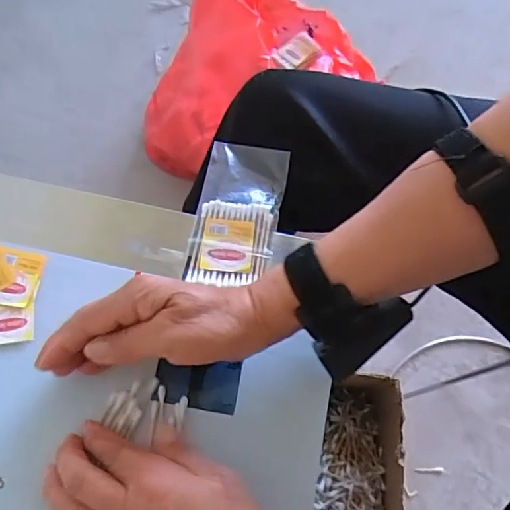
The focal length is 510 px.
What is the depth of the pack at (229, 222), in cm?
41.6
